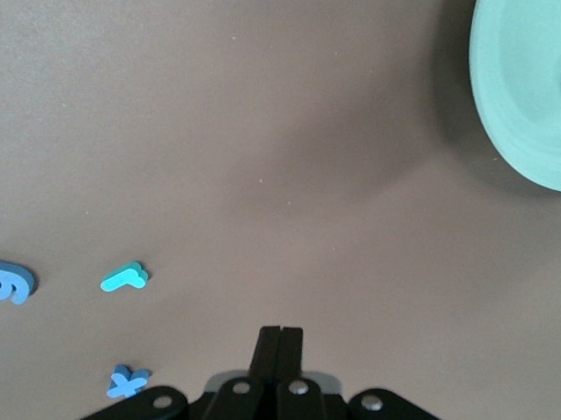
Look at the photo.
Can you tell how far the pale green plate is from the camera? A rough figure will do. I'd estimate 262 mm.
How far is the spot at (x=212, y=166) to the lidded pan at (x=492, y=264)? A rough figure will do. The camera can't see the lidded pan from here.
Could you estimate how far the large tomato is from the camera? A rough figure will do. I can't tell, because I don't see any large tomato.
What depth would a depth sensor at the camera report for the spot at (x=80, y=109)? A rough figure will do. Its depth is about 245 mm.
